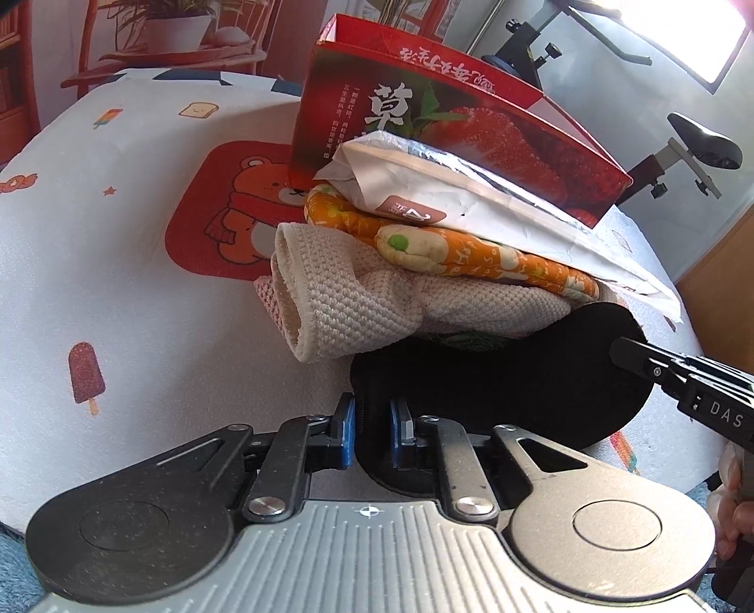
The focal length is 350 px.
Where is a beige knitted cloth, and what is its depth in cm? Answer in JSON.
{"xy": [339, 301], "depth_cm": 14.7}
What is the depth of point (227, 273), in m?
0.214
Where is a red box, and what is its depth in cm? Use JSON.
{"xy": [372, 75], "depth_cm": 19.9}
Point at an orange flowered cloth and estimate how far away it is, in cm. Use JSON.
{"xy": [422, 250], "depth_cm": 16.6}
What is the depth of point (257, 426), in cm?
16.8
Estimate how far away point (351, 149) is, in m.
0.138
